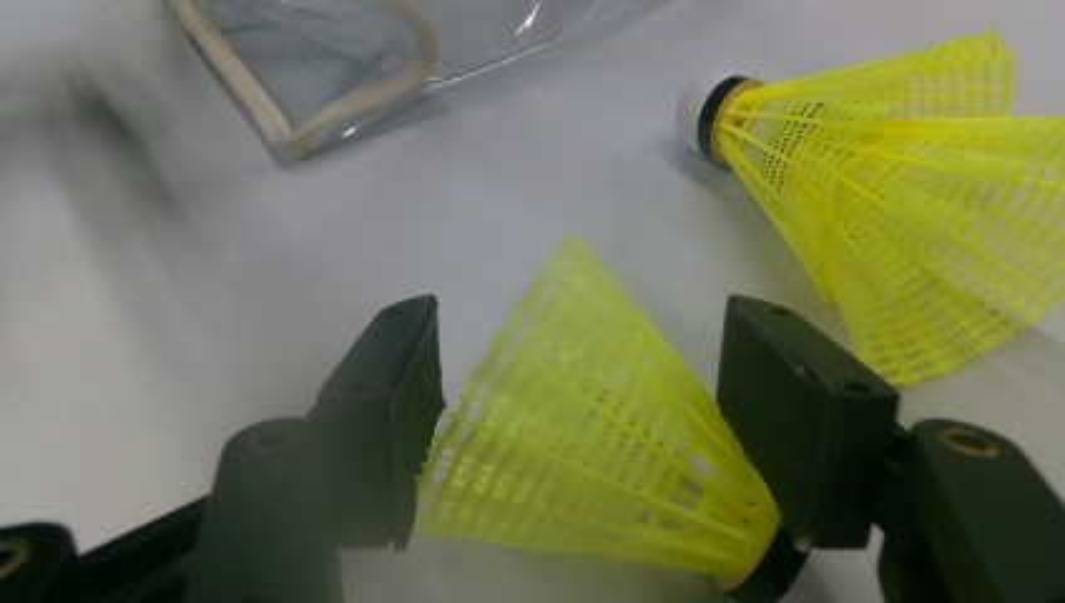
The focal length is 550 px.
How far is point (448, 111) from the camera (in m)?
0.213
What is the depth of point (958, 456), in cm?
6.0
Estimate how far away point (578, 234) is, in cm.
17.0
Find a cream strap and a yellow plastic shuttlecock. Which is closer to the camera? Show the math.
Cream strap: pixel (367, 99), depth ~ 20.5 cm
Yellow plastic shuttlecock: pixel (902, 182), depth ~ 10.7 cm
Depths: 10.7 < 20.5
Closer to the camera: yellow plastic shuttlecock
